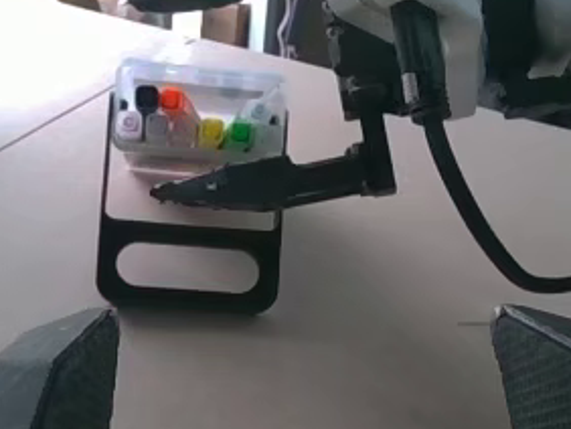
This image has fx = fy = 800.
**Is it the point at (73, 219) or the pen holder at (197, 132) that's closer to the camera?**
The pen holder at (197, 132).

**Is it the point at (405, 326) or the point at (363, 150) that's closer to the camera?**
The point at (363, 150).

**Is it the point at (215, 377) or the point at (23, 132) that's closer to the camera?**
The point at (215, 377).

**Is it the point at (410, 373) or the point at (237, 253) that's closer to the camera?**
The point at (410, 373).

